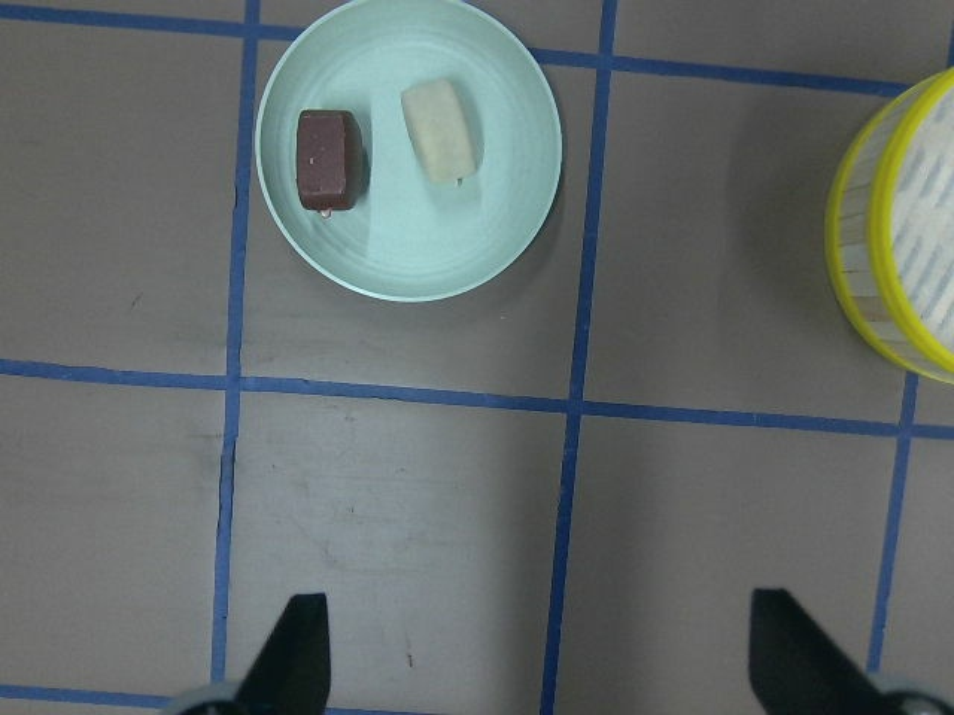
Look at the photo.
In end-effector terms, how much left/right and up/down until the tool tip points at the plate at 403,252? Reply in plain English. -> Lining the jaws up with the plate at 403,252 requires a translation of 0.066 m to the left and 0.098 m up.
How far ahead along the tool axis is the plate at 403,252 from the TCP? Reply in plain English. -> Depth-wise, along the approach, the plate at 403,252 lies in front of the fingers by 0.327 m.
